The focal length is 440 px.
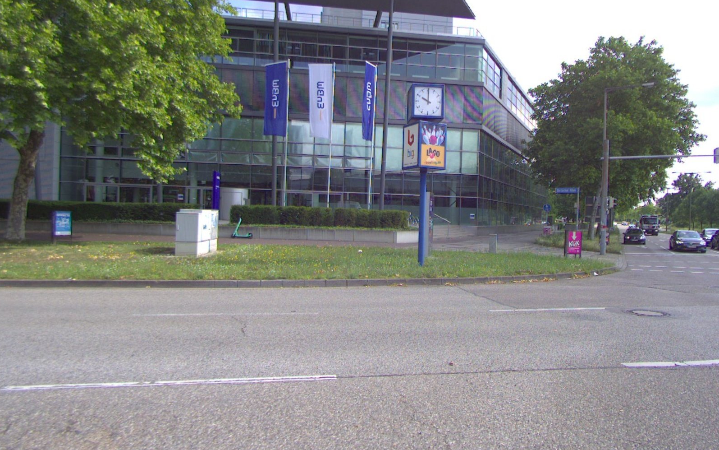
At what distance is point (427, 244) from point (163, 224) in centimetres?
1567

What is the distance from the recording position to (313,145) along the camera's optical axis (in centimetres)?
3869

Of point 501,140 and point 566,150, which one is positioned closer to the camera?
point 566,150

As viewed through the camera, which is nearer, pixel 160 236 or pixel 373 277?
pixel 373 277

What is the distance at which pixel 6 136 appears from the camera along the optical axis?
15103 mm

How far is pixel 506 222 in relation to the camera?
1893 inches

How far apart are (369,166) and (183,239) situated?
18.6 meters

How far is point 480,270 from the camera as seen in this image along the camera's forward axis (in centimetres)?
1513

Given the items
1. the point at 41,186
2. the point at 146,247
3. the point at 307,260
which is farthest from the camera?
the point at 41,186

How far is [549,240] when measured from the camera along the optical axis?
35.2m

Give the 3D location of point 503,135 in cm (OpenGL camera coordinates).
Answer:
(1480, 878, -4479)

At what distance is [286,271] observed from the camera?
518 inches

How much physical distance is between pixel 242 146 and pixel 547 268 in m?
28.5

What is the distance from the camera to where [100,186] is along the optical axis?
36.9m

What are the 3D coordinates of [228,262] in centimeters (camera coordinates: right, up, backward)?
(-472, -129, -1622)

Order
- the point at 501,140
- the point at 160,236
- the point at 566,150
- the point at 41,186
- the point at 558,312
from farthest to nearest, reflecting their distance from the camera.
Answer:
1. the point at 501,140
2. the point at 41,186
3. the point at 566,150
4. the point at 160,236
5. the point at 558,312

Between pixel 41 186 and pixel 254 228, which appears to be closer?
pixel 254 228

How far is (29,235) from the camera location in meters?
23.6

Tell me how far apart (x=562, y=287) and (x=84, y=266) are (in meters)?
14.6

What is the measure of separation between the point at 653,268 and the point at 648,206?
45761 millimetres

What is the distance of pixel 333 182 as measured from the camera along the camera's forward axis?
3880cm

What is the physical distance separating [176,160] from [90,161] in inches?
978

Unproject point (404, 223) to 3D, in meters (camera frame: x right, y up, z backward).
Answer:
(2.73, 0.08, -26.97)
